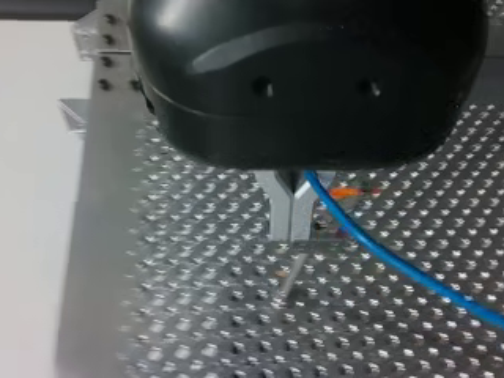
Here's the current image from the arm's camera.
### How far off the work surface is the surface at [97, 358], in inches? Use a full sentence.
Relative to the work surface, the height of the surface at [97, 358] is 0.0 in.

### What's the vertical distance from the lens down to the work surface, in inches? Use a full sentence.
The lens's height over the work surface is 14.5 in.

